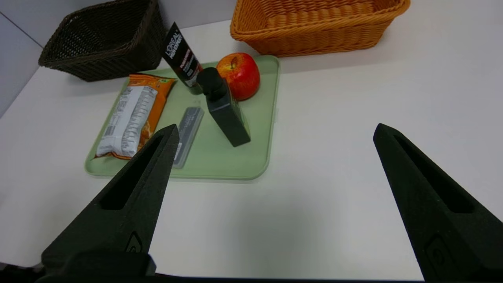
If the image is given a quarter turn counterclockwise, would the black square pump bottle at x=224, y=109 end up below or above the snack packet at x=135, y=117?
above

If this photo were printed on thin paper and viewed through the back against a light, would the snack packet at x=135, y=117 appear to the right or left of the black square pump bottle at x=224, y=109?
right

